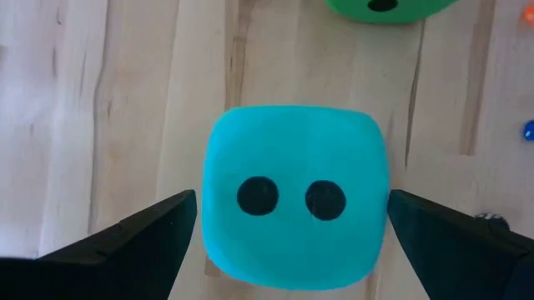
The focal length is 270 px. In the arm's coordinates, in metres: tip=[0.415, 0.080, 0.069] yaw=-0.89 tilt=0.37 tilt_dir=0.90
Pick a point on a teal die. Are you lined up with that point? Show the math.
Teal die: pixel (294, 207)
Spot straight below the gripper: (294, 199)
Error right in the image ≈ 0.000 m
Error up in the image ≈ -0.004 m
Image right, in the arm's axes = (cos(yaw), sin(yaw)) = (cos(-0.89), sin(-0.89)) = (0.629, -0.777)
Image up, in the arm's axes = (-sin(yaw), cos(yaw)) = (0.777, 0.629)
Move = error right · image right + error up · image up = 0.000 · (0.629, -0.777) + (-0.004) · (0.777, 0.629) = (-0.003, -0.003) m
Target = tip + move = (0.415, 0.080) + (-0.003, -0.003) = (0.412, 0.077) m
Distance to move = √((-0.003)² + (-0.003)²) = 0.004 m
Lined up (within 0.02 m)? 0.004 < 0.02, so yes
